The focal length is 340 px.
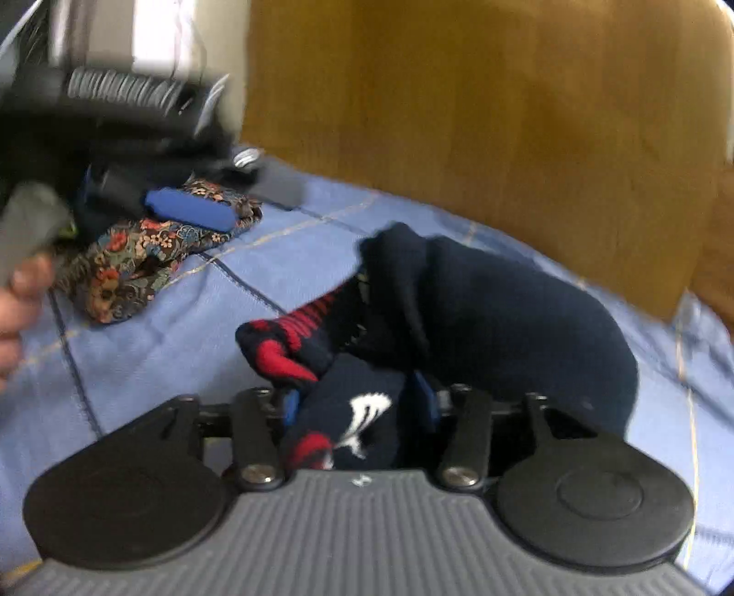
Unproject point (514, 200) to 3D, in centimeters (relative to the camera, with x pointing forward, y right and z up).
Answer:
(34.8, 15.8, 12.9)

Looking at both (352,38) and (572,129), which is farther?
(352,38)

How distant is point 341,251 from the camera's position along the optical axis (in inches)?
9.86

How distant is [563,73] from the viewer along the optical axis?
24.3 centimetres

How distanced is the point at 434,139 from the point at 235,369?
0.344 meters

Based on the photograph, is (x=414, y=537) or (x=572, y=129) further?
(x=572, y=129)

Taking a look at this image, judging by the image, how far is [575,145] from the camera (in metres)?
0.279

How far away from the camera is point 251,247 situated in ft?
0.788

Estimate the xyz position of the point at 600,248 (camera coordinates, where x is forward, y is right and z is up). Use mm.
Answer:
(313, 251, 72)

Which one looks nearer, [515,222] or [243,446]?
[243,446]

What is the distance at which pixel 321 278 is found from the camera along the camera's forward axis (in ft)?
0.715

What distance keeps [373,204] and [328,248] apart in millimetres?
110

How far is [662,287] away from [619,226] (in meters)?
0.089

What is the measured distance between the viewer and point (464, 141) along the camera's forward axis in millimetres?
346

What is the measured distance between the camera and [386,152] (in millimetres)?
406

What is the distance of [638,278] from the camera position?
297mm

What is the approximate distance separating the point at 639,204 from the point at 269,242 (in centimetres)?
36.5

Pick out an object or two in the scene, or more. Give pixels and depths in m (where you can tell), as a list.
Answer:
- wooden headboard (482, 110): 0.316 m
- navy sock (505, 321)
- light blue sheet (152, 339)
